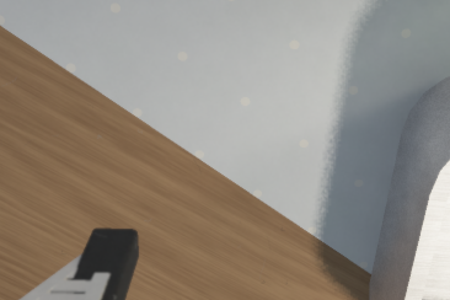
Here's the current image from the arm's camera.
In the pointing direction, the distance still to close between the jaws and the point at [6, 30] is 6.6 inches.
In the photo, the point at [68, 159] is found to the left of the gripper.
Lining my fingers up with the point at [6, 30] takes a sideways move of 5.6 inches to the left.
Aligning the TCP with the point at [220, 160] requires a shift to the left.
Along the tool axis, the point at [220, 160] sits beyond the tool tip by 6.7 inches.
